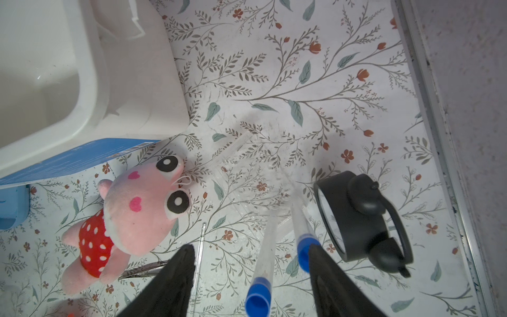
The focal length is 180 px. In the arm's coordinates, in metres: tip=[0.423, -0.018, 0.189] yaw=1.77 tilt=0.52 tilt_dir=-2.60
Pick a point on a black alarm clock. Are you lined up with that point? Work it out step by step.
Black alarm clock: pixel (362, 217)
Where the gripper would land: (271, 193)
Offset right in the image: about 0.089 m
Offset up in the image: about -0.003 m
Image right, in the arm's axes = (cos(yaw), sin(yaw)) = (cos(1.77), sin(1.77)) = (-0.198, 0.980)
Image up, in the arm's axes = (-sin(yaw), cos(yaw)) = (-0.980, -0.198)
Move = offset right * image right + offset up * image up = 0.089 * (-0.198, 0.980) + (-0.003) * (-0.980, -0.198) = (-0.015, 0.088) m
New position = tip + move = (0.423, -0.018) + (-0.015, 0.088) = (0.408, 0.070) m
Distance to move = sqrt((-0.015)^2 + 0.088^2) = 0.089 m
Lined up (within 0.02 m)? 0.089 >= 0.02, so no
